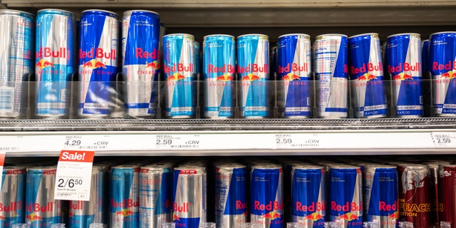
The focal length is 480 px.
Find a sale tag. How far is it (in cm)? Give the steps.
Position in the image: (74, 175)
Opposite edges: (69, 199), (78, 151)
Apparent span = sqrt((78 - 69)^2 + (199 - 151)^2) = 49 px
True span: about 7.3 cm
Depth = focal length * true span / apparent span = 480 * 7.3 / 49 = 71.5 cm
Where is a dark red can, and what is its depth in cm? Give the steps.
Position in the image: (447, 194)
Opposite edges: (447, 164), (451, 226)
Apparent span = sqrt((451 - 447)^2 + (226 - 164)^2) = 62 px
True span: about 9.7 cm
Depth = focal length * true span / apparent span = 480 * 9.7 / 62 = 75.1 cm
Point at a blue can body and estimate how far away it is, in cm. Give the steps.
Position in the image: (55, 60)
Opposite edges: (52, 116), (56, 9)
Apparent span = sqrt((56 - 52)^2 + (116 - 9)^2) = 107 px
True span: about 16.6 cm
Depth = focal length * true span / apparent span = 480 * 16.6 / 107 = 74.5 cm
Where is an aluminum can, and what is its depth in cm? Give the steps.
Position in the image: (140, 61)
Opposite edges: (140, 11), (142, 117)
Apparent span = sqrt((142 - 140)^2 + (117 - 11)^2) = 106 px
True span: about 16.6 cm
Depth = focal length * true span / apparent span = 480 * 16.6 / 106 = 75.2 cm
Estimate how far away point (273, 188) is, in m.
0.747
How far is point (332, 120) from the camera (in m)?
0.747
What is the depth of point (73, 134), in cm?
72.6
